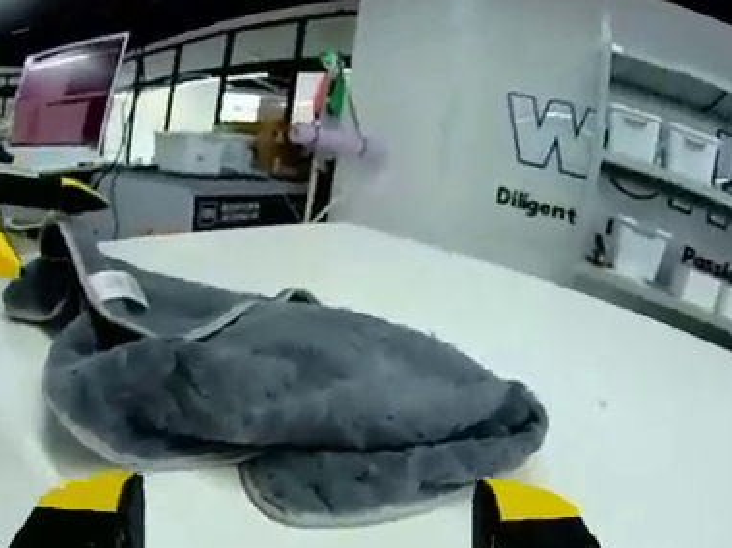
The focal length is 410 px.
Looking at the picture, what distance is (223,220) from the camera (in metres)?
2.260

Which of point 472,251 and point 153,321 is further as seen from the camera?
point 472,251

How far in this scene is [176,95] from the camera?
14.989 feet

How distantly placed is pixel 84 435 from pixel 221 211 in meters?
2.235

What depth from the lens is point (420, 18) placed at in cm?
242.1

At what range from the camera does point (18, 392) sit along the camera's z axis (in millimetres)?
192

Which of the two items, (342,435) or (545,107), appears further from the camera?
(545,107)

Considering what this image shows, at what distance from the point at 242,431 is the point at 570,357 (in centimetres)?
41.7

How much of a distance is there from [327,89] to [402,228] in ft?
3.396

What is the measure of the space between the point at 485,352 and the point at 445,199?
2.311 m

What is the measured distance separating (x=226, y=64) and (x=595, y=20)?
3.824m

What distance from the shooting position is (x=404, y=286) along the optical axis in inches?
24.34

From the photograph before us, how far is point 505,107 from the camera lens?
2.409 m

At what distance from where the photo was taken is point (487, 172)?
2.530m

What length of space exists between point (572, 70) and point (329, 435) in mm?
2786

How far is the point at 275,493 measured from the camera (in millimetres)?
179

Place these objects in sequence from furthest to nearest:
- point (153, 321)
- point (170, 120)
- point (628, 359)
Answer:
point (170, 120) → point (628, 359) → point (153, 321)

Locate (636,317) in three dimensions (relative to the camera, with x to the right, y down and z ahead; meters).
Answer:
(0.612, 0.085, 0.768)

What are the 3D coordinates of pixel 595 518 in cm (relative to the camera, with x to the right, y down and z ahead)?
(15.4, 14.8, 19.5)

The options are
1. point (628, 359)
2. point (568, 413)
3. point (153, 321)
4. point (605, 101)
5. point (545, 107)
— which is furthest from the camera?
point (545, 107)

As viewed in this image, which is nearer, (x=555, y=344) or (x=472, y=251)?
(x=555, y=344)

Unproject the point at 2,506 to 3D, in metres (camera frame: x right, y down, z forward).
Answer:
(-0.167, 0.111, 0.111)

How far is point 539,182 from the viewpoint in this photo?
2398mm
